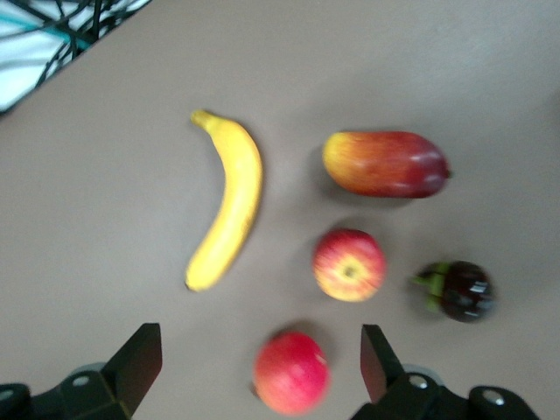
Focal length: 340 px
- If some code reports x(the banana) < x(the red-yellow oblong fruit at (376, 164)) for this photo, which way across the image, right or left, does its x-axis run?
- right
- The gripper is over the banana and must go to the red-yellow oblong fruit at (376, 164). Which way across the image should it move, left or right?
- right
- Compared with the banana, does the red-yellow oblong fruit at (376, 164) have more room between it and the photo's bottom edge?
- yes
